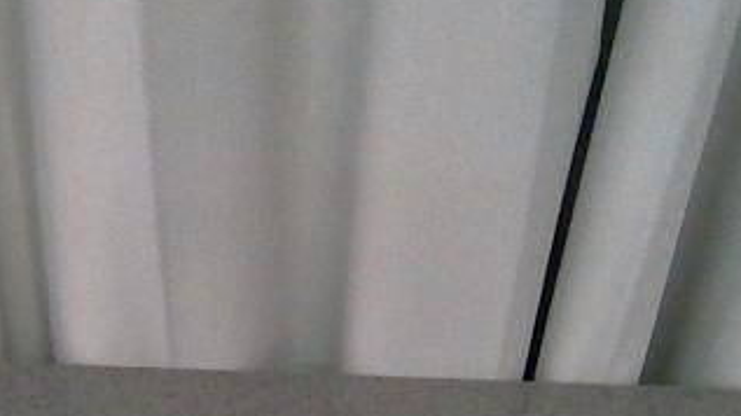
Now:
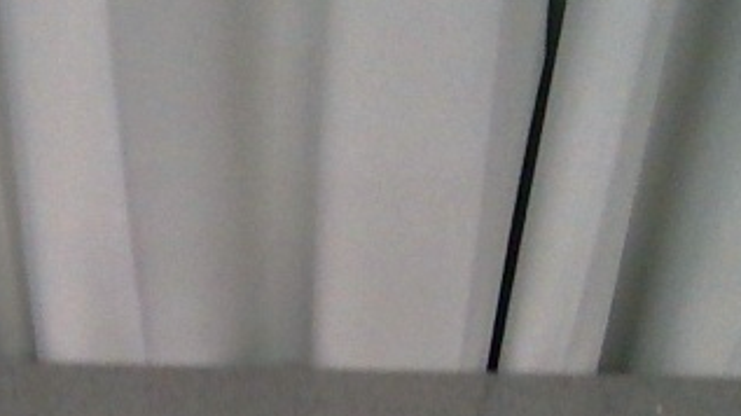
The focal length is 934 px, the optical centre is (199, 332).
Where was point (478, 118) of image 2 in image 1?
[529, 118]
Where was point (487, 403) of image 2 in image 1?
[527, 415]
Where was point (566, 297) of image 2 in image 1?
[612, 306]
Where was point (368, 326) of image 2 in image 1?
[402, 332]
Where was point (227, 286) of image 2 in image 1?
[256, 288]
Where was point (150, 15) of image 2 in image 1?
[185, 4]
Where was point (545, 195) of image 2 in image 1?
[595, 199]
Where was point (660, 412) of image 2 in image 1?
out of view
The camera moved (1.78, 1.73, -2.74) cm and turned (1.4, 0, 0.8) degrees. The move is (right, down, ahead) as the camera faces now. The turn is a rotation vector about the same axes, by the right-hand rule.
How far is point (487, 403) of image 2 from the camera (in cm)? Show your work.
Same point in image 1: (527, 415)
Lens distortion: small
Corrected for the turn = (527, 415) rotated by (-1.4, 0, -0.8) degrees = (529, 433)
Disparity in x = 529 - 487 = 42 px
Pixels from centre = 529 - 199 = 330 px
Depth = (focal length * move right - pixels from centre * move ahead) / disparity = (934 * 1.78 - 330 * (-2.74)) / 42 = (1662.52 - (-904.2)) / 42 = 2566.72 / 42 = 61.1 cm
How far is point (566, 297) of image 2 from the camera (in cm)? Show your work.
Same point in image 1: (612, 306)
Lens distortion: small
Corrected for the turn = (612, 306) rotated by (-1.4, 0, -0.8) degrees = (612, 323)
Disparity in x = 612 - 566 = 46 px
Pixels from centre = 612 - 199 = 413 px
Depth = (focal length * move right - pixels from centre * move ahead) / disparity = (934 * 1.78 - 413 * (-2.74)) / 46 = (1662.52 - (-1131.62)) / 46 = 2794.14 / 46 = 60.7 cm
